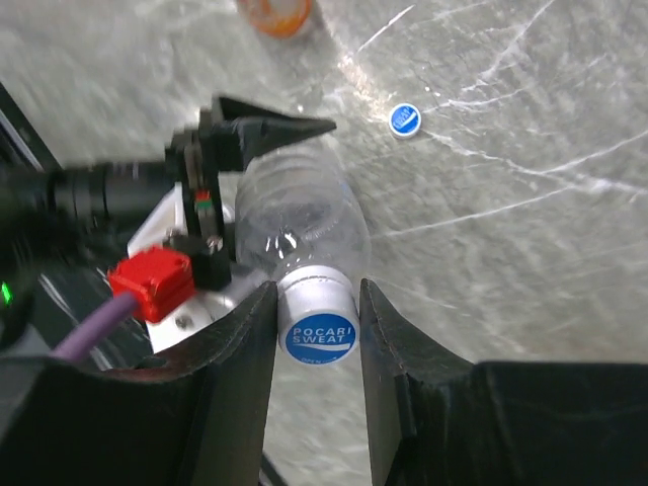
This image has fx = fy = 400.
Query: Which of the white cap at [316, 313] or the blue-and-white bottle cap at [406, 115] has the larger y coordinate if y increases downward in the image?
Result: the white cap
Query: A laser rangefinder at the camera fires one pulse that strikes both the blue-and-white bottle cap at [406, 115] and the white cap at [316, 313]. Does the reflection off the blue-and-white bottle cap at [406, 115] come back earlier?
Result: no
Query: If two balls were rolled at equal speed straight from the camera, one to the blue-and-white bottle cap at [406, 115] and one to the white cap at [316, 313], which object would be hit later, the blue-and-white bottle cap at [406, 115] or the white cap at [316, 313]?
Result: the blue-and-white bottle cap
